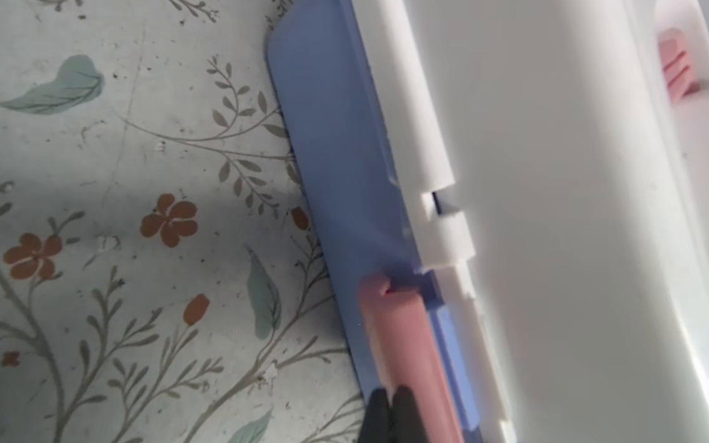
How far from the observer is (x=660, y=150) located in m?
0.077

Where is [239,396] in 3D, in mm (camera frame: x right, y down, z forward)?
(-38, 55, 155)

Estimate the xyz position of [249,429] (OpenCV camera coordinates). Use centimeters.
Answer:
(-3.5, 6.5, 15.6)

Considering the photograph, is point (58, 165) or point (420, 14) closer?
point (420, 14)

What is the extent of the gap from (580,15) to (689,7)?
7.4 centimetres

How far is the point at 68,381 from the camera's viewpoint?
0.130m

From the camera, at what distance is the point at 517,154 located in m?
0.092

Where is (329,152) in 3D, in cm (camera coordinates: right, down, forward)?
(-0.8, -2.4, 14.9)

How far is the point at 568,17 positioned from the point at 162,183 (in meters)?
0.131

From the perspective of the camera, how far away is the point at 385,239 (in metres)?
0.136

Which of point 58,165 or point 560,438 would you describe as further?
point 58,165

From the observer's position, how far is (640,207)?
0.255 ft

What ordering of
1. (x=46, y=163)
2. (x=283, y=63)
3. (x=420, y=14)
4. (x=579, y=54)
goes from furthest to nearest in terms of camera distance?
(x=283, y=63) > (x=46, y=163) > (x=420, y=14) > (x=579, y=54)

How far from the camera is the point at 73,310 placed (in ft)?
0.432

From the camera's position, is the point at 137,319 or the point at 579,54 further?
the point at 137,319

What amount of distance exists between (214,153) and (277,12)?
68 mm

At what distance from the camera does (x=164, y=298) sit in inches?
5.71

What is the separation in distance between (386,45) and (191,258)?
0.095 m

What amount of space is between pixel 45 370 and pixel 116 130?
0.220 ft

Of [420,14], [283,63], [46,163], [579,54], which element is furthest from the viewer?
[283,63]

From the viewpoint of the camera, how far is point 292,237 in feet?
0.567

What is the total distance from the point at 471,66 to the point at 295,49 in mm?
77

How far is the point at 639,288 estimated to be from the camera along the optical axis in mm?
82
